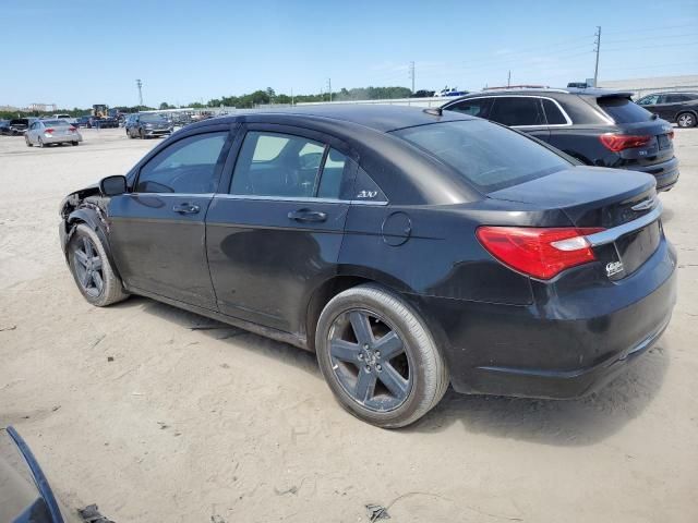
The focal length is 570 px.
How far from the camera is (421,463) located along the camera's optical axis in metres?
2.77

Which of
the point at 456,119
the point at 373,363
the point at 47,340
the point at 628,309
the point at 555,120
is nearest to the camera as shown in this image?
the point at 628,309

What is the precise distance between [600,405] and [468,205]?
1444 millimetres

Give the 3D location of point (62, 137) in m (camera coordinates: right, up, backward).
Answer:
(-14.68, 6.35, -29.38)

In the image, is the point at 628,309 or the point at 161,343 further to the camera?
the point at 161,343

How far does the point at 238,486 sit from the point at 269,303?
1.11 m

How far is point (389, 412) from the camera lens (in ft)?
9.70

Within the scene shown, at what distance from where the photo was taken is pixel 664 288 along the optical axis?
2840 millimetres

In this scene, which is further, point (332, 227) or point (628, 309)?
point (332, 227)

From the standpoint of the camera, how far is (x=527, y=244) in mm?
2428

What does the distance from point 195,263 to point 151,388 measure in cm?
85

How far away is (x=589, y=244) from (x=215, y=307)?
2410mm

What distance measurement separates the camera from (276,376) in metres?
3.69

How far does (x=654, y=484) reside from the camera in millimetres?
2525

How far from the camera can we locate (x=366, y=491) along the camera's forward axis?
102 inches

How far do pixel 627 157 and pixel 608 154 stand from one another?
0.21m

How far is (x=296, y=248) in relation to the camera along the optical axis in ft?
10.4

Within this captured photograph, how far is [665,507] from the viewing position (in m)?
2.38

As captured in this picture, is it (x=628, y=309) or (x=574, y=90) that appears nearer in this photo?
(x=628, y=309)

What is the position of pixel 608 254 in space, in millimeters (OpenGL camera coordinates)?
(1146, 31, -2535)

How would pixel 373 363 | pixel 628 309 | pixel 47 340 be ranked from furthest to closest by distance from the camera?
pixel 47 340 → pixel 373 363 → pixel 628 309

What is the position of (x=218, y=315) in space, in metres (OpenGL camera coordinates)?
(-0.88, -0.36, -3.87)

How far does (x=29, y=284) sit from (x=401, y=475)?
4.78m
